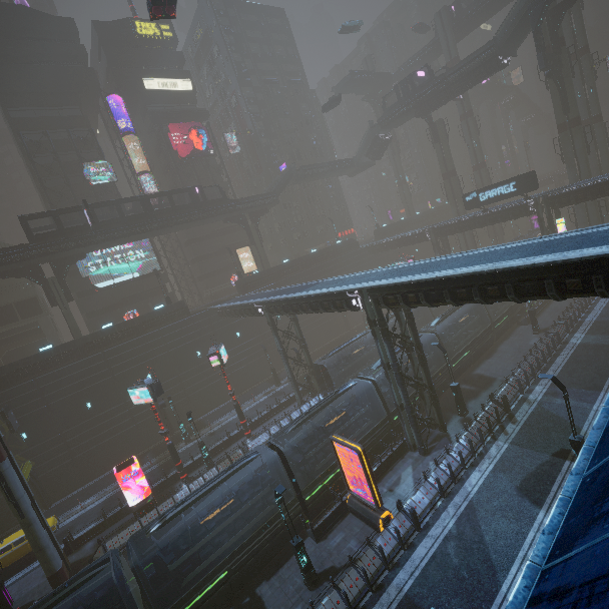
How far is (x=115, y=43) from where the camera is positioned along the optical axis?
46.3 metres

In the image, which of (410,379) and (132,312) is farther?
(132,312)

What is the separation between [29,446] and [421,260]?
127 feet

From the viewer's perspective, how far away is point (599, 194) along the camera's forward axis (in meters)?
32.2

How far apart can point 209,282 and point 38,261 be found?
22127mm

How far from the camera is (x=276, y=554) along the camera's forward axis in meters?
17.8

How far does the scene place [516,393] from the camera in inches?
934

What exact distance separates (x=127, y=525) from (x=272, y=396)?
17.9 m

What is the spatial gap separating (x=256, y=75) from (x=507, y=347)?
62.1m

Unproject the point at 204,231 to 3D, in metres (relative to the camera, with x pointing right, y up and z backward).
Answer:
(-16.27, 11.88, -51.73)

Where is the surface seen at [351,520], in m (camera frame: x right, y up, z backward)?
(2.61, -12.13, -18.34)

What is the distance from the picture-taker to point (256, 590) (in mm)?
16240

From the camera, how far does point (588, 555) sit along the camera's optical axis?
4.18ft

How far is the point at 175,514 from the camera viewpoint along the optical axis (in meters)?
15.7

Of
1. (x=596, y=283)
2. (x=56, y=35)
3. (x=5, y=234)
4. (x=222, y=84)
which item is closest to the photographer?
(x=596, y=283)

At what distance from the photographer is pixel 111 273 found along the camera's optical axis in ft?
144

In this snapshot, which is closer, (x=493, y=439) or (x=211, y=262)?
(x=493, y=439)

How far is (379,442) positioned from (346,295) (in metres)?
10.6

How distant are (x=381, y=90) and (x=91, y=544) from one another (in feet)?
267

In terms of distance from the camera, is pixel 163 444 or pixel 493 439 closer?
pixel 493 439

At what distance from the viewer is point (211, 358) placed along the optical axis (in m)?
27.7

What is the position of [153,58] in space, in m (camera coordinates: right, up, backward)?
(-23.38, 38.14, -48.54)

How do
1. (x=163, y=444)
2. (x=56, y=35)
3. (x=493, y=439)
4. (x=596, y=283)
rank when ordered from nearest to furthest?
(x=596, y=283)
(x=493, y=439)
(x=163, y=444)
(x=56, y=35)
